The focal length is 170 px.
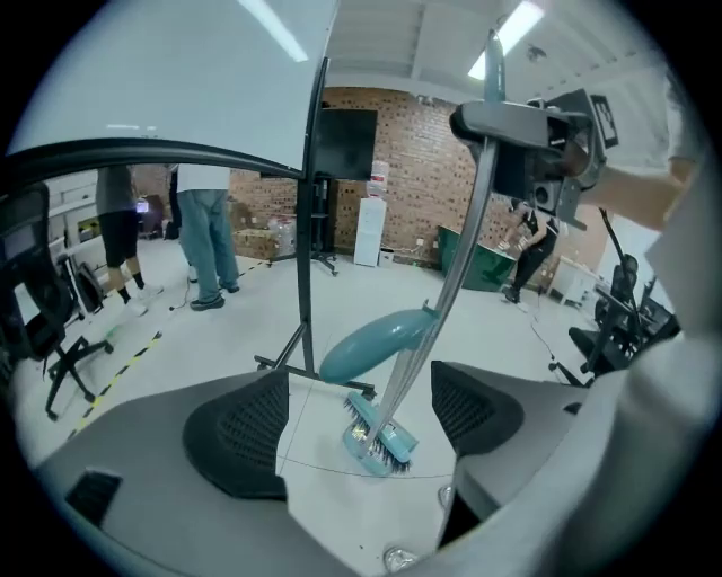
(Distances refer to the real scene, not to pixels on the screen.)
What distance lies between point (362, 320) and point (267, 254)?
1.48 meters

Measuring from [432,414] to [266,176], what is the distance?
7.478ft

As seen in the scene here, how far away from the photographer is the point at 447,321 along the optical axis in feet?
4.13

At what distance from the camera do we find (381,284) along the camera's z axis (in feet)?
5.62

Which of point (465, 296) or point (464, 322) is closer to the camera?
point (464, 322)

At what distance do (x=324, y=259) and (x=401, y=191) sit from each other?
1325 millimetres

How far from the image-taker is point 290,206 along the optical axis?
2.17 m

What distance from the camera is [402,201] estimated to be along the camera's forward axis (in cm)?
205.1

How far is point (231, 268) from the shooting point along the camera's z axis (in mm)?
1130

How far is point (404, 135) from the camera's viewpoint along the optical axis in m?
1.67

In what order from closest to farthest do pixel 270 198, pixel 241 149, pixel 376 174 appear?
pixel 241 149 → pixel 376 174 → pixel 270 198

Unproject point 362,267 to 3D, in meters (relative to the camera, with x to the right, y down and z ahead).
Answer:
(0.010, -0.216, 2.072)

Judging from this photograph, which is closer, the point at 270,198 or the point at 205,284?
the point at 205,284

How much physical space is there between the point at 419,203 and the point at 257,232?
212.5cm

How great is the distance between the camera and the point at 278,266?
176.4 cm

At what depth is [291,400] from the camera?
23.71 inches

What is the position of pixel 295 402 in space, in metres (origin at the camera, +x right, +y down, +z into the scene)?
(-0.278, 0.493, 0.596)
